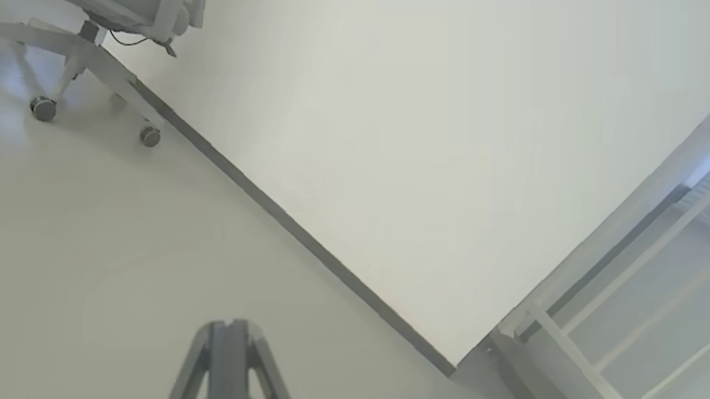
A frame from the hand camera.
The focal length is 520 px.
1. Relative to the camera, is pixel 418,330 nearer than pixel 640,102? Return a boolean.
False
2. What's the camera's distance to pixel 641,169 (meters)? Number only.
1.26
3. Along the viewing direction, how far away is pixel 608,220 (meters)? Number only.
1.31
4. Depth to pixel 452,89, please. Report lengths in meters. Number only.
1.39
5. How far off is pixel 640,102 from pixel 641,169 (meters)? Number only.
0.14
